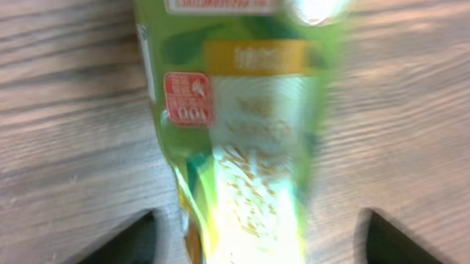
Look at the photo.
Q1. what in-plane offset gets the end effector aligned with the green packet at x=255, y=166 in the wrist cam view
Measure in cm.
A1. 0.1cm right and 2.4cm up

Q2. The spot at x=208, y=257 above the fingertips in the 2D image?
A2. no

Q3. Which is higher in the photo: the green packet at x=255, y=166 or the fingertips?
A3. the green packet at x=255, y=166

